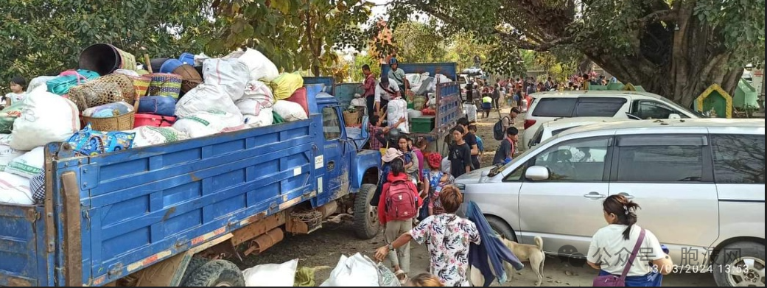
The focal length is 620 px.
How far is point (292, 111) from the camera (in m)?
6.54
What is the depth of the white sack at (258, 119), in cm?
613.7
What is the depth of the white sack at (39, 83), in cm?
546.1
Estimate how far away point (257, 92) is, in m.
6.34
